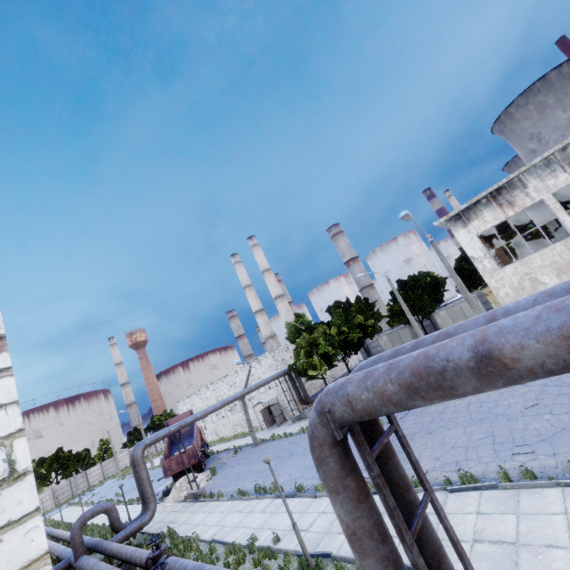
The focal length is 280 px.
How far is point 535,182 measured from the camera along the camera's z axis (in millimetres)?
16594

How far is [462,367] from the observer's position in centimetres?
275

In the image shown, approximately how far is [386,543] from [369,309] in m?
33.3

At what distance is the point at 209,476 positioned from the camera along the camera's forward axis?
82.0 feet

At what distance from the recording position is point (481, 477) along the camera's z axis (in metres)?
9.23

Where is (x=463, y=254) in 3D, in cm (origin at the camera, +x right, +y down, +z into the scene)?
(2465, -424, 3934)

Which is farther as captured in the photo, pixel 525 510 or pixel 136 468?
pixel 136 468

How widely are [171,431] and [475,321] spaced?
22.7 metres

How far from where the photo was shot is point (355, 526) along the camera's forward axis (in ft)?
12.3

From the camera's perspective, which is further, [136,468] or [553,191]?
[136,468]

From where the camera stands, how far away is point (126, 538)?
16.6 meters

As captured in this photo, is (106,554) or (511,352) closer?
(511,352)

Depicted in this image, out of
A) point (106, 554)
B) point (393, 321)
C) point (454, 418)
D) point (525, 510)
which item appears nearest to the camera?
point (525, 510)

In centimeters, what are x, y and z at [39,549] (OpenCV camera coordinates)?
(-153, 165, 178)

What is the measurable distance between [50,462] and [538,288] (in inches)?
3338

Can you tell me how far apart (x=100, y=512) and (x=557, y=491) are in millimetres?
22286

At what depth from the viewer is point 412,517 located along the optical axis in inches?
172

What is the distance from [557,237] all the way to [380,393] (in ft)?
74.4

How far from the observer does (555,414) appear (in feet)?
34.9

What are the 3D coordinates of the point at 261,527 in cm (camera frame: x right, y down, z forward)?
(-104, 1073, 1260)

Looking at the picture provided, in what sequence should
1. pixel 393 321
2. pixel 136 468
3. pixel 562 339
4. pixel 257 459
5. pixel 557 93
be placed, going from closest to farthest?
1. pixel 562 339
2. pixel 136 468
3. pixel 257 459
4. pixel 393 321
5. pixel 557 93

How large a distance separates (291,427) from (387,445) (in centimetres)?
2656

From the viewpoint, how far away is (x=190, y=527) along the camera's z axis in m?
16.2
